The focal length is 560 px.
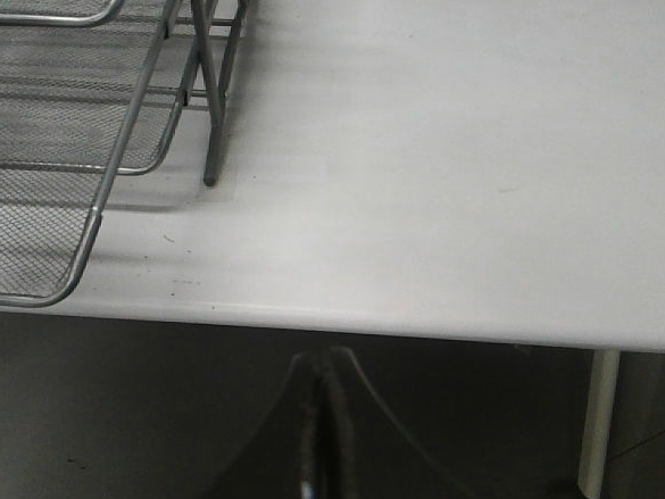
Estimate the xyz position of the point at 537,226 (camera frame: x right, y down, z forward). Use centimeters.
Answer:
(15.8, -1.8, 44.0)

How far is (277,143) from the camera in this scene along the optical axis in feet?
1.587

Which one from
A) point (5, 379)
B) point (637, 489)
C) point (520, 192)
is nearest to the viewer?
point (520, 192)

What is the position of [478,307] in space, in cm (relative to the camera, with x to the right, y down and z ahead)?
(10.4, 4.1, 40.4)

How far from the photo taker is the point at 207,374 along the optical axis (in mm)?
1097

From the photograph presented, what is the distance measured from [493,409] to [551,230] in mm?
650

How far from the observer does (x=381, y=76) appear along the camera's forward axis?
52.8cm

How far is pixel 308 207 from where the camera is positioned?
1.472ft

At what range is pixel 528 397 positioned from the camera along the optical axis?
100.9cm

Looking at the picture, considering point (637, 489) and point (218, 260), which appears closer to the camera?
point (218, 260)

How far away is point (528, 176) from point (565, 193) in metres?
0.032

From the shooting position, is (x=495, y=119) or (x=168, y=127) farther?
(x=495, y=119)

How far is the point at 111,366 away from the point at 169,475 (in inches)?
9.72

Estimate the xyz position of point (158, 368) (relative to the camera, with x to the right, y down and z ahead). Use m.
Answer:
(-0.342, 0.235, 1.099)

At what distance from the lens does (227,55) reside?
1.697 feet

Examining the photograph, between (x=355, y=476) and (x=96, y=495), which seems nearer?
(x=355, y=476)

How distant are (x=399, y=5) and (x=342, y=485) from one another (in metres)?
0.589

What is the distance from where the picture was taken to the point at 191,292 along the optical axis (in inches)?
16.06

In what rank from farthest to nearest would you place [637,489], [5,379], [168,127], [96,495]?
[5,379] → [96,495] → [637,489] → [168,127]

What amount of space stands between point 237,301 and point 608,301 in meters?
0.265

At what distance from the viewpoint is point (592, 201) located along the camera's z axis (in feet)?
1.485

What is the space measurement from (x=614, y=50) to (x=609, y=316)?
0.950ft

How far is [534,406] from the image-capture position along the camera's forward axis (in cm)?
100.3
